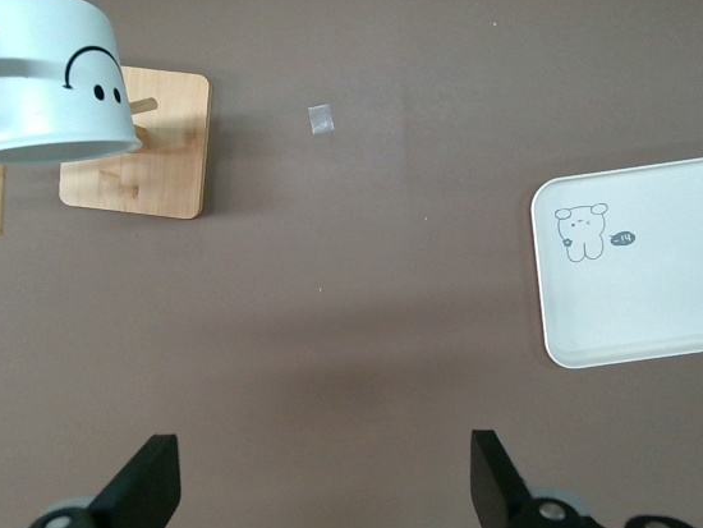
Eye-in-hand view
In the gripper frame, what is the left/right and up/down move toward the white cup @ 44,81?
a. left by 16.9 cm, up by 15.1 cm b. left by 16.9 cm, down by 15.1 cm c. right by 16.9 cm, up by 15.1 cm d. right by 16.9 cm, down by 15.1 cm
a

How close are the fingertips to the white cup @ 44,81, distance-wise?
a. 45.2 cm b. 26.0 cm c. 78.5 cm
b

